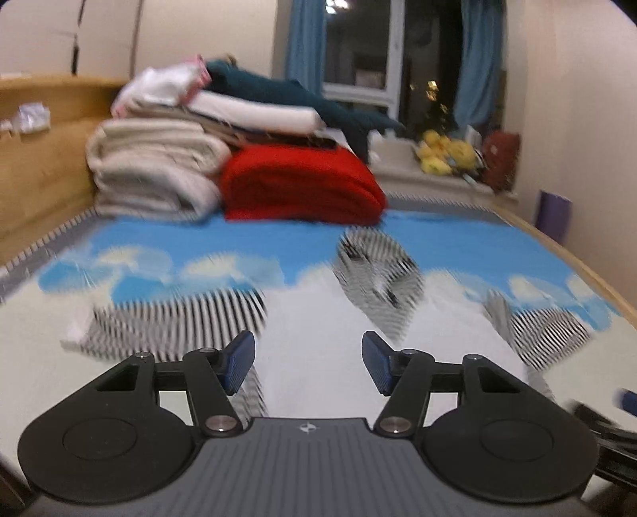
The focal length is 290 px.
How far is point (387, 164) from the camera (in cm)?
151.6
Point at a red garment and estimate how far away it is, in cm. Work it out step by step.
Pixel: (266, 182)
Edge pixels: (220, 180), (379, 187)
Apparent size = sqrt((379 - 220)**2 + (187 - 180)**2) = 159 px
Actual size ~ 54.7 cm
Distance = focal length * actual size / apparent size = 290 * 54.7 / 159 = 99.8 cm
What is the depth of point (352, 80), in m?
1.905
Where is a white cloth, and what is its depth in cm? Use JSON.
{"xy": [244, 113], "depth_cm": 94.0}
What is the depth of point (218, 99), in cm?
94.8
